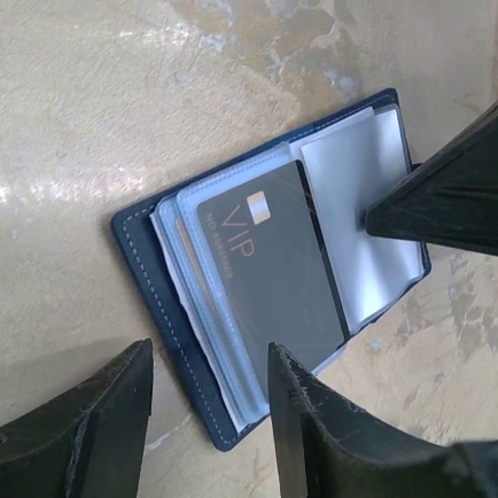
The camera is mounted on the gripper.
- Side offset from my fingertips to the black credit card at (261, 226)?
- 0.02 m to the right
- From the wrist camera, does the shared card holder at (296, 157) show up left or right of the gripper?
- right
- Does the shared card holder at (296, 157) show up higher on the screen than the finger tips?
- yes
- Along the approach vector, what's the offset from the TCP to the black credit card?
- 0.06 m
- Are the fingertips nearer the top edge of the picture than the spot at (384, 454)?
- yes
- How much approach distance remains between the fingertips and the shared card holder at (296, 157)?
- 0.08 m
